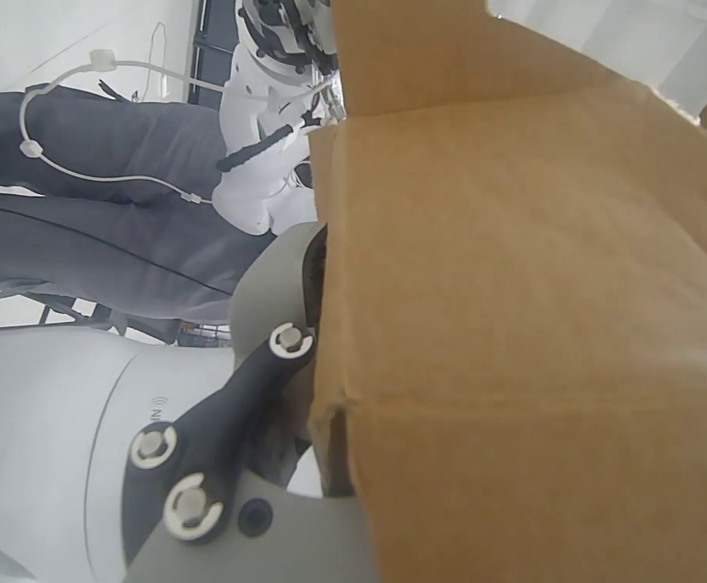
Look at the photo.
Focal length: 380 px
**Question:** From the point at [68, 362], how far is the point at [57, 22]?
(A) 95.5 cm
(B) 202.5 cm
(C) 21.2 cm
(D) 45.0 cm
**Answer:** (B) 202.5 cm

**Question:** which one is more distant the point at [57, 22] or the point at [573, 28]
(A) the point at [573, 28]
(B) the point at [57, 22]
**Answer:** (A) the point at [573, 28]

**Question:** Can you tell how far the point at [247, 396] is from the camera?
(A) 13.7 cm
(B) 7.7 cm
**Answer:** (B) 7.7 cm

**Question:** Camera-to-point at [204, 461] range?
(A) 12.5 cm
(B) 6.6 cm
(C) 45.3 cm
(D) 23.8 cm
**Answer:** (B) 6.6 cm

**Question:** Which is the more faraway one, the point at [68, 362] or the point at [1, 475]?
(A) the point at [68, 362]
(B) the point at [1, 475]
**Answer:** (A) the point at [68, 362]

